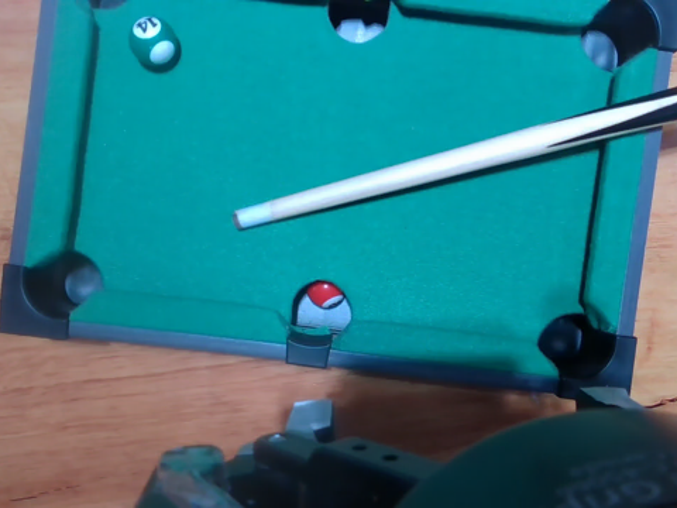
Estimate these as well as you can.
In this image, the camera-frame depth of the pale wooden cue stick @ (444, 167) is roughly 35.1 cm.
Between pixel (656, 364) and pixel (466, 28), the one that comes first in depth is pixel (466, 28).
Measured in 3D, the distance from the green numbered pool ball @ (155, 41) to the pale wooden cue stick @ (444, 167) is 17.1 cm.
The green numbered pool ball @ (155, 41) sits 34.7 cm from the camera.
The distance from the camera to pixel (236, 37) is 36.7 cm.
